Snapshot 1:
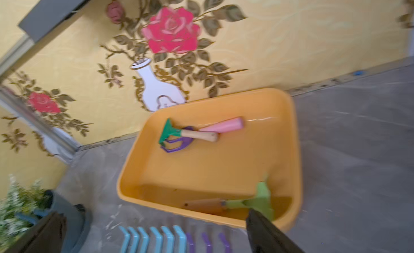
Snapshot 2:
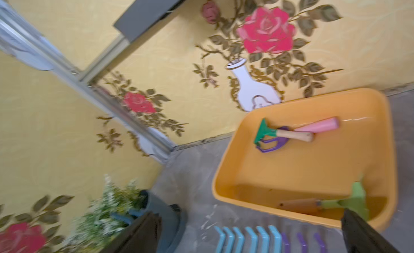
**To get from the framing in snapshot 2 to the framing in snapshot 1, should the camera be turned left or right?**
Right.

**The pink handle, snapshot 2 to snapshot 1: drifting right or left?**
Left.

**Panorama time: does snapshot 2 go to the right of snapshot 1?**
No.

